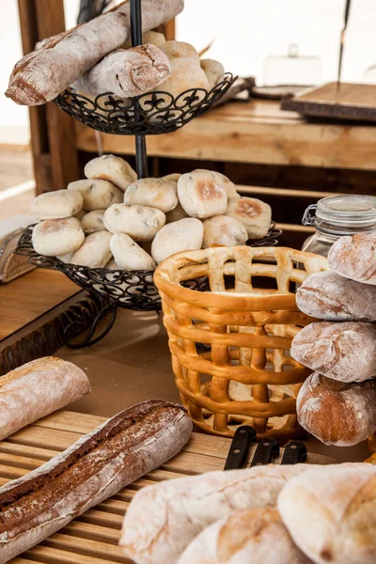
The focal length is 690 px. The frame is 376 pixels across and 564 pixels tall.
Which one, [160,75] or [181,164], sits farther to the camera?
[181,164]

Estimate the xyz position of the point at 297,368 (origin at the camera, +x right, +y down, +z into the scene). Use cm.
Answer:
(14, 11, 85)

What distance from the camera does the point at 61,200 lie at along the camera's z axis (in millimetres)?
1091

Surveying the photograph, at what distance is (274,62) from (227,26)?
147cm

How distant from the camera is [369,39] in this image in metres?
3.88

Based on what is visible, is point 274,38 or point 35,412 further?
point 274,38

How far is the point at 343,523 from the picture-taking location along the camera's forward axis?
41cm

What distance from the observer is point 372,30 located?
3855mm

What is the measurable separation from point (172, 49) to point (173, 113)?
0.12 metres

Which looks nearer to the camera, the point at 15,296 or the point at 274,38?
the point at 15,296

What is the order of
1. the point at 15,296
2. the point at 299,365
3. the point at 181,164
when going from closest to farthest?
the point at 299,365
the point at 15,296
the point at 181,164

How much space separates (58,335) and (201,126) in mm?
1010

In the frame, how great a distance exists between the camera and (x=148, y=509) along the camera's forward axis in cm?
49

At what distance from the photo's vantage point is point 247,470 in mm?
513

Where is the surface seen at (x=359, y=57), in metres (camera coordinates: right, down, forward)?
(0.99, -1.29, 3.97)

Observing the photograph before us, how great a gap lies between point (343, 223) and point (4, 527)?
0.61 meters

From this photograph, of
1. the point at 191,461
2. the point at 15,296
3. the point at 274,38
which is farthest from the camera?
the point at 274,38

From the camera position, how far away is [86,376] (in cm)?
102

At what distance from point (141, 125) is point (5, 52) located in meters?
4.29

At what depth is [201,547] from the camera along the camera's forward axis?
1.43 ft

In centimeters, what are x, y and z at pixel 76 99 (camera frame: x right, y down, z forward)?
(-17, -28, 107)

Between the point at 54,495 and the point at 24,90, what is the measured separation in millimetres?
543

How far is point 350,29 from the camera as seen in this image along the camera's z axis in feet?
12.8
